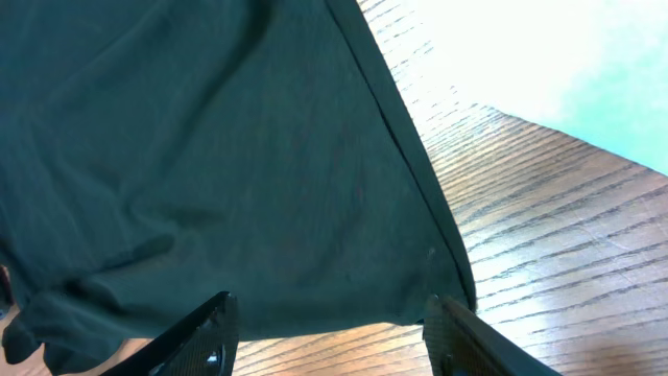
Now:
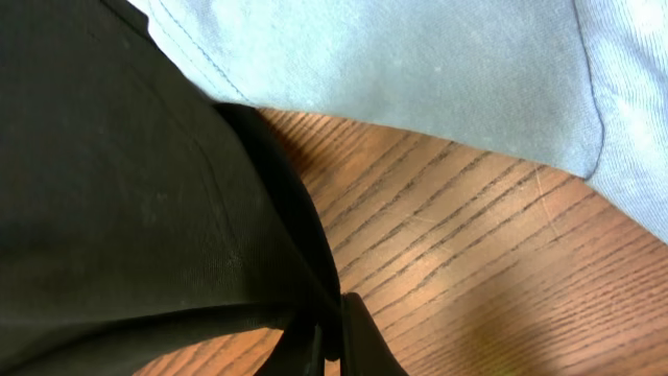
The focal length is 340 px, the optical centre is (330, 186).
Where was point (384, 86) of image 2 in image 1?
[630, 120]
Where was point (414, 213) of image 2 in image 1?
[608, 236]
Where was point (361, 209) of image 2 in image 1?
[556, 219]
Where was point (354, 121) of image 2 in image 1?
[582, 143]
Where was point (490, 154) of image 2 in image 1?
out of view
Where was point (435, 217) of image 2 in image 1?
[629, 245]
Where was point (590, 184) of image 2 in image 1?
out of view
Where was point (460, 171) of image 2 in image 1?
out of view
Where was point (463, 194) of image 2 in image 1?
out of view
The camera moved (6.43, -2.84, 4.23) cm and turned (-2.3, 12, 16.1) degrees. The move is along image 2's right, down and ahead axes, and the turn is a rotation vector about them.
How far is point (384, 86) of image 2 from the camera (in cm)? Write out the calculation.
Match in image 1: (630, 120)
Lens distortion: small
Without the rotation = (630, 120) rotated by (2.3, -12, -16.1) degrees = (499, 54)
Parallax in x = 499 - 384 = 115 px
Pixels from centre = 499 - 330 = 169 px
Depth = (focal length * move right - pixels from centre * move ahead) / parallax = (340 * 6.43 - 169 * 4.23) / 115 = (2186.2 - 714.87) / 115 = 1471.33 / 115 = 12.8 cm
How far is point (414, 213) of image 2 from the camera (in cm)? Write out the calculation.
Match in image 1: (608, 236)
Lens distortion: small
Without the rotation = (608, 236) rotated by (2.3, -12, -16.1) degrees = (506, 157)
Parallax in x = 506 - 414 = 92 px
Pixels from centre = 506 - 330 = 176 px
Depth = (focal length * move right - pixels from centre * move ahead) / parallax = (340 * 6.43 - 176 * 4.23) / 92 = (2186.2 - 744.48) / 92 = 1441.72 / 92 = 15.7 cm
